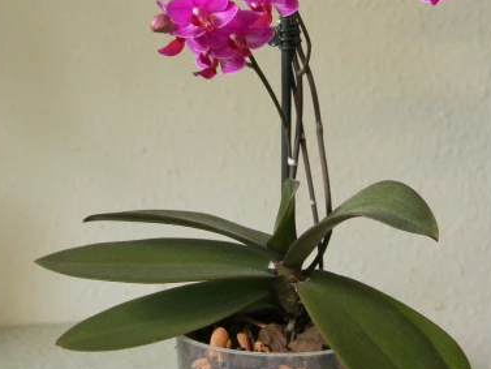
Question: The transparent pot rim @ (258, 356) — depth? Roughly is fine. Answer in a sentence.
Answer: The depth is 970 millimetres.

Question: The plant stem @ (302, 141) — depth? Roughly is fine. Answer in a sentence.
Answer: The depth is 1050 millimetres.

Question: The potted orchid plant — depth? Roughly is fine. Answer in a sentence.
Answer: The depth is 986 millimetres.

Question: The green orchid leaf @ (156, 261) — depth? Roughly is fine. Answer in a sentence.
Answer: The depth is 989 millimetres.

